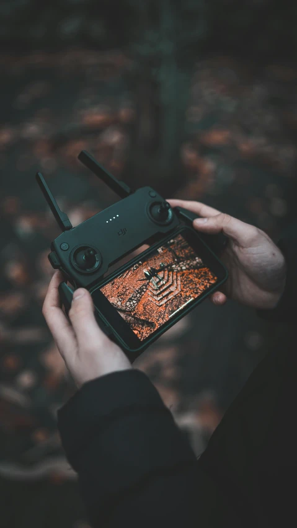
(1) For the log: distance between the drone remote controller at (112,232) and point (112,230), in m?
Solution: 0.002 m.
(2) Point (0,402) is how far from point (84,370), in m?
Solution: 0.307 m.
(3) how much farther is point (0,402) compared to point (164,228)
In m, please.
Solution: 0.141 m.
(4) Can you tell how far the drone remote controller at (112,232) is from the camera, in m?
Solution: 0.366 m.
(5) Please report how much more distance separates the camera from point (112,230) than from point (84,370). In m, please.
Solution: 0.083 m.
